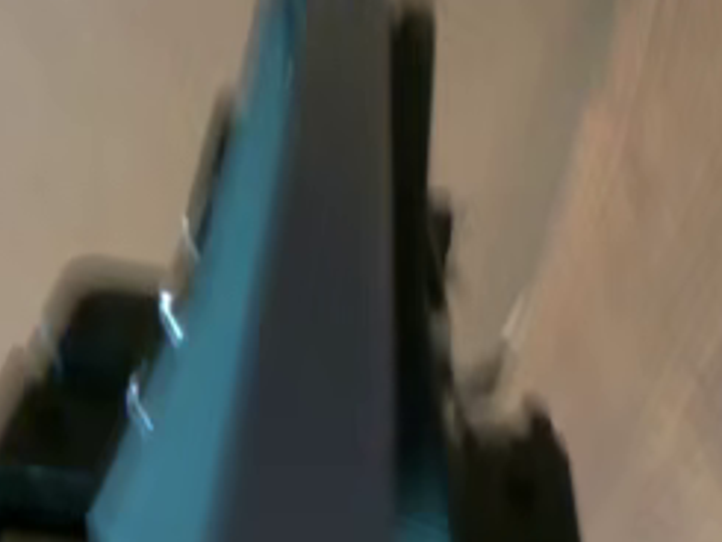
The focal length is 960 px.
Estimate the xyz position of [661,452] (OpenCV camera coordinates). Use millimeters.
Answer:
(186, 112, 575)

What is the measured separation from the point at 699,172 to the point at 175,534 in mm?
388

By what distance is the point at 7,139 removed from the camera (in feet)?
1.45

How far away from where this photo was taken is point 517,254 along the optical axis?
0.67 metres

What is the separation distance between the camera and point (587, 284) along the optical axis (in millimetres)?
603

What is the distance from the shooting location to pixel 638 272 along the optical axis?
538 millimetres

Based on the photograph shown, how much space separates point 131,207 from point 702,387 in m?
0.32

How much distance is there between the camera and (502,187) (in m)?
0.60

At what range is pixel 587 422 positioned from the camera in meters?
0.67

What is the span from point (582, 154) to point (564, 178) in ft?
0.12

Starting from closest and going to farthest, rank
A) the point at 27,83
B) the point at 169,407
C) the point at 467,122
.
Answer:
1. the point at 169,407
2. the point at 27,83
3. the point at 467,122

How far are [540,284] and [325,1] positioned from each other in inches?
22.30

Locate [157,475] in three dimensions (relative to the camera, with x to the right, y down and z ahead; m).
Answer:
(-0.025, 0.026, 0.123)

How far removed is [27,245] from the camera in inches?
19.72

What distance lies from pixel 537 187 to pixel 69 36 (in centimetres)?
31.0

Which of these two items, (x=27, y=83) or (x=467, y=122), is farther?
(x=467, y=122)

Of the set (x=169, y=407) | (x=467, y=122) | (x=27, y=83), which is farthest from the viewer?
(x=467, y=122)

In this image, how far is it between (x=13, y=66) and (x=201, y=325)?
1.072ft

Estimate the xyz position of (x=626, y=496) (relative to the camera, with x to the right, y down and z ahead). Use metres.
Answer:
(0.182, 0.154, 0.641)

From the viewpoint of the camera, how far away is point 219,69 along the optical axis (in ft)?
1.48

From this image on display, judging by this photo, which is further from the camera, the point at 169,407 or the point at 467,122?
the point at 467,122

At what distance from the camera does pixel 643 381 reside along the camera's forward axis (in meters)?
0.57
